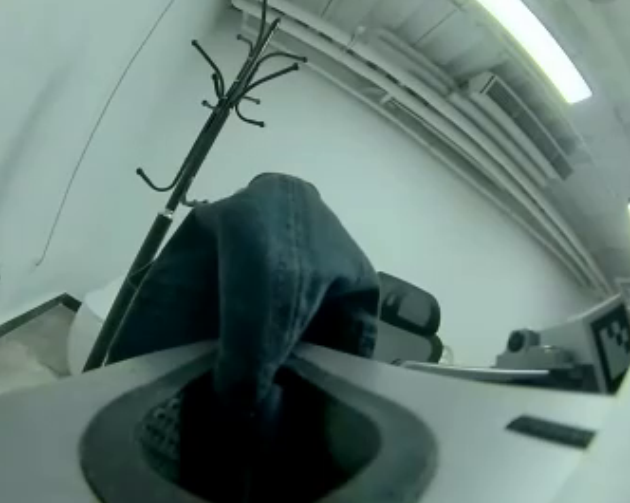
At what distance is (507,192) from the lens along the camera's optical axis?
2.972 meters

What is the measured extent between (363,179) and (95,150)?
1.947 m

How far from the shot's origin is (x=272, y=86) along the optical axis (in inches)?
77.62

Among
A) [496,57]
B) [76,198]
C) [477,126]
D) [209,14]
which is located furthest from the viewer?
[477,126]

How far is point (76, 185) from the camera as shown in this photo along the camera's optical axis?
1.092 metres

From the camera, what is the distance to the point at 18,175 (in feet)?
2.083

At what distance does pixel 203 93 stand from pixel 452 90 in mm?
1959

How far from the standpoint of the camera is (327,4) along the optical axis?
5.788 feet

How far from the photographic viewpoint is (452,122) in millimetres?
2230

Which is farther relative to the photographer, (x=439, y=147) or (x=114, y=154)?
(x=439, y=147)

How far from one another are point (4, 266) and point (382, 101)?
8.996ft

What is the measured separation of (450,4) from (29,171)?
8.229 ft

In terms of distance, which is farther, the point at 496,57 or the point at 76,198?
the point at 496,57

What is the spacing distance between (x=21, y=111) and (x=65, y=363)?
129.0cm

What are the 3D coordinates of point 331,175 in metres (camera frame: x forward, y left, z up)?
(2.233, -0.140, 0.590)

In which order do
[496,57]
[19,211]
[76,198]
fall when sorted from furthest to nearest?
[496,57] > [76,198] > [19,211]

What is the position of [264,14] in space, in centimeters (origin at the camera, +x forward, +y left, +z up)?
(70.4, 12.2, 74.0)

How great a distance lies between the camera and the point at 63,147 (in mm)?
827

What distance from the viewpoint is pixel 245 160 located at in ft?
6.460

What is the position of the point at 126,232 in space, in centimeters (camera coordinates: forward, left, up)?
(172.0, 130.2, 9.3)

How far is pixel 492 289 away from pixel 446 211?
3.572 ft

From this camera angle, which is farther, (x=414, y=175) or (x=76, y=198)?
(x=414, y=175)

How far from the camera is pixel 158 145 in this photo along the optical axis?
1721mm
